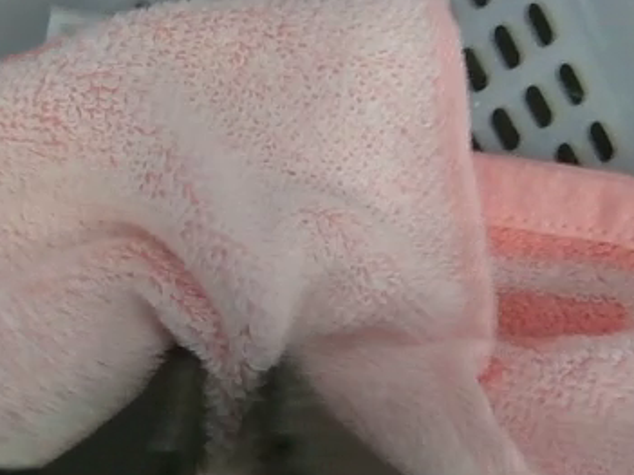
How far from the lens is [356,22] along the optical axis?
144mm

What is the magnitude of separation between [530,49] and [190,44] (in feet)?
0.270

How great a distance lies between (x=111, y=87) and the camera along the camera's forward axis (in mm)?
133

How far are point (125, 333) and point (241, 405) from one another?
0.026 m

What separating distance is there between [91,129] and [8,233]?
2.7cm

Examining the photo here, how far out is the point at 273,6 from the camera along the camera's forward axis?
0.471ft

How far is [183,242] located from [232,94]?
0.106 feet

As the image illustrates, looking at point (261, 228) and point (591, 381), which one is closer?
point (261, 228)

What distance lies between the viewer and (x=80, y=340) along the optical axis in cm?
13.2

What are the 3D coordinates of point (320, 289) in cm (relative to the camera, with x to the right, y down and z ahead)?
(0.0, 1.0, 13.9)

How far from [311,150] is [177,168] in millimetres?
28

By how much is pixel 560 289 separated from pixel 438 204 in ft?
0.147

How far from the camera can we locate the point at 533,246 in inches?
6.77

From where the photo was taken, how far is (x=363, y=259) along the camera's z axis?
0.466 feet

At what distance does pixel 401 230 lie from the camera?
0.147 metres

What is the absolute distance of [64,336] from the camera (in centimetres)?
13.2

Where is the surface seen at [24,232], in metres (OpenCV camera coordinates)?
(-0.058, -0.001, 0.134)

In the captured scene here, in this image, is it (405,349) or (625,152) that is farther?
(625,152)

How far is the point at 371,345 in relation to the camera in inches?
5.50

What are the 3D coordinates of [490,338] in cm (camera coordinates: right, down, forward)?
(3.8, 2.3, 16.0)
